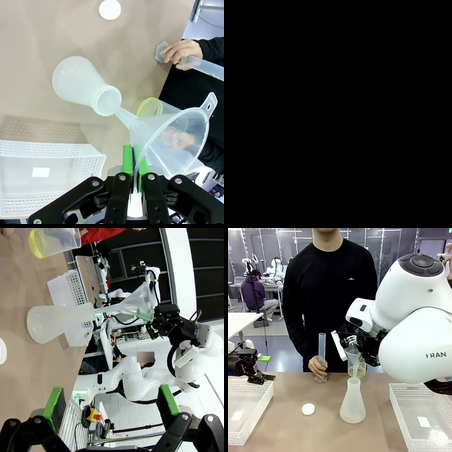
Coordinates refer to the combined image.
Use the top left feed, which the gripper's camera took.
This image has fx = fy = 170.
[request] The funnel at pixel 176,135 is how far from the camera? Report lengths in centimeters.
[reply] 16.6 centimeters.
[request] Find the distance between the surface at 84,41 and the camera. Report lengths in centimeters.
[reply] 36.1 centimeters.
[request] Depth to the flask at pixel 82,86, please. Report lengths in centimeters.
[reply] 27.7 centimeters.
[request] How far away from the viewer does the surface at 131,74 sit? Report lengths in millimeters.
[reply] 465 millimeters.
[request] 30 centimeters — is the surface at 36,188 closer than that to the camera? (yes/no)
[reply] No.
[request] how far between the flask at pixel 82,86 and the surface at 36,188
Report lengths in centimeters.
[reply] 35.9 centimeters.
